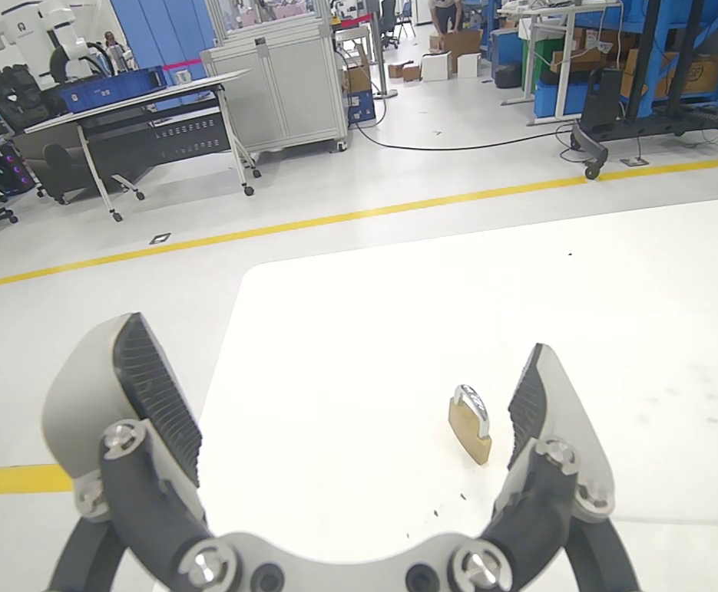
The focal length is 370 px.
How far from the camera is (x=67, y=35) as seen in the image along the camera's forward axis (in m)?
3.072

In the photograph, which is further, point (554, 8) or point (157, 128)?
point (157, 128)

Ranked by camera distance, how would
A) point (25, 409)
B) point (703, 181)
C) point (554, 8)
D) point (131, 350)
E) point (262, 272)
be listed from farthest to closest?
1. point (554, 8)
2. point (703, 181)
3. point (25, 409)
4. point (262, 272)
5. point (131, 350)

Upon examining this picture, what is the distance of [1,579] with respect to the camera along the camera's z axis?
89.3cm

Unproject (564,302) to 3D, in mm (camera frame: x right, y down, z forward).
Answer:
(216, 7, 387)

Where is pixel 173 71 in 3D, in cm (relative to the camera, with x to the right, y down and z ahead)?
(-184.8, -223.3, 370.2)

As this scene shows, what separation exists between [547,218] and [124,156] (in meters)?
3.282

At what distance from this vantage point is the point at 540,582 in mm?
209

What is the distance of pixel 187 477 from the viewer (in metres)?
0.086

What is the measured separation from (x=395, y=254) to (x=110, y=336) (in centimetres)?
43.1

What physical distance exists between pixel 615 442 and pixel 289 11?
15.347ft

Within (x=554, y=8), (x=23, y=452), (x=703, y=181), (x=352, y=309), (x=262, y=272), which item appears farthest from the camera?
(x=554, y=8)

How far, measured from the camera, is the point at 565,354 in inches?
13.21

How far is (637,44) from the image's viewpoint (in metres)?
2.442

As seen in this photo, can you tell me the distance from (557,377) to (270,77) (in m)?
3.737

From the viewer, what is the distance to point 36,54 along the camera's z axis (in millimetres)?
3109

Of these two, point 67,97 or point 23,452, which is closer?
point 23,452

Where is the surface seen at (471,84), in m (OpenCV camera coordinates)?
(1.260, -2.360, 4.264)

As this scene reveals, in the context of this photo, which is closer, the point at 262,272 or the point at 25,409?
the point at 262,272

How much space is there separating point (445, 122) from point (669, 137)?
168.9 centimetres

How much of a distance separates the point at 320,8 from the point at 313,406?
3.928 metres

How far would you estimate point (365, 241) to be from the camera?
6.845ft

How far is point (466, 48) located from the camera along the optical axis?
4.844 meters
